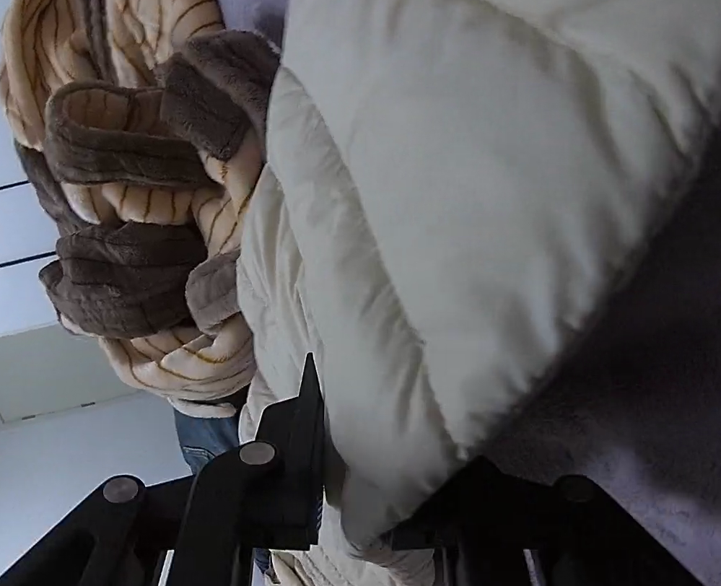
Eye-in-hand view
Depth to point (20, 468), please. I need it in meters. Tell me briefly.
From the lens, point (20, 468) is about 2.093 m away.
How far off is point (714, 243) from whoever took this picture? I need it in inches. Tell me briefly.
Point (714, 243) lies at roughly 2.6 in from the camera.
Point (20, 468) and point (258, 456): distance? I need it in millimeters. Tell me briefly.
The real-world distance between point (20, 468) and point (258, 456) is approximately 3189 mm.
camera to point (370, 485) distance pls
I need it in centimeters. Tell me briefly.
Point (370, 485) sits 8.2 cm from the camera.
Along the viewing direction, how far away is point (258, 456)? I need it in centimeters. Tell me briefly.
Measured from the camera, point (258, 456) is 8.1 cm away.
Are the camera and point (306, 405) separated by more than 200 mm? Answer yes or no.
no
